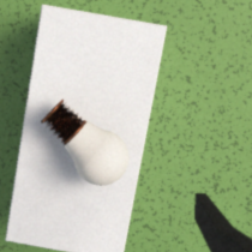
the spot at pixel (30, 23) observed depth (cm): 26.6
far object the box at (106, 96) vs the spot at pixel (144, 17): spot at pixel (144, 17)
which farther the bulb at (89, 147) or the spot at pixel (14, 100): spot at pixel (14, 100)
